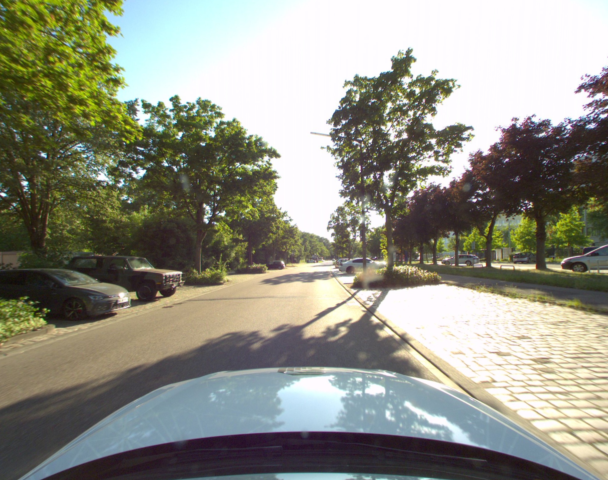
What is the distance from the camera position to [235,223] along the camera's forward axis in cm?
3384

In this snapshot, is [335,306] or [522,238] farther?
[522,238]

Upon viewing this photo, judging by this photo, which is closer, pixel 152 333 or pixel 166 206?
pixel 152 333

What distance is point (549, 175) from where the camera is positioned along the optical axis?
19276 millimetres

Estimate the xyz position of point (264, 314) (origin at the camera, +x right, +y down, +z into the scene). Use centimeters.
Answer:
(-117, 215, 816)

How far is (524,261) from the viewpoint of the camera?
39.1m

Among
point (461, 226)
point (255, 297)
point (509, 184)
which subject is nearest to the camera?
point (255, 297)

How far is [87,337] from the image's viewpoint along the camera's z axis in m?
6.16

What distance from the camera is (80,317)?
7.89 m

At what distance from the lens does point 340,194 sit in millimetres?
15844

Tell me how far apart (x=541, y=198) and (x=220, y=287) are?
23100 mm

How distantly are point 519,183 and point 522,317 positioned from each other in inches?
681

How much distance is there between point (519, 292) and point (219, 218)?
18.0 metres

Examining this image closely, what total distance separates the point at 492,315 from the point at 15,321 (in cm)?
1100

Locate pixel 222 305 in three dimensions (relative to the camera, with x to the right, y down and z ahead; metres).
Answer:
(-3.08, 2.42, 10.45)

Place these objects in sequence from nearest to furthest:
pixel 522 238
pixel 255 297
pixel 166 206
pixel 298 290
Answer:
1. pixel 255 297
2. pixel 298 290
3. pixel 166 206
4. pixel 522 238

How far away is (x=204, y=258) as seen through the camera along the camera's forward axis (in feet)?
107

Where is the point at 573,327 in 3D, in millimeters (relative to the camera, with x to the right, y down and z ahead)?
(5162, 1667, 5515)

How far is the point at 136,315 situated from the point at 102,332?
256 cm

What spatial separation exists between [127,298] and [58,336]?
2995mm

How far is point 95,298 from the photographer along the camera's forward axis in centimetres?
815

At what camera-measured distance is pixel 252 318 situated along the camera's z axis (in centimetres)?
758

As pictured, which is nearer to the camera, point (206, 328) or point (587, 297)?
point (206, 328)
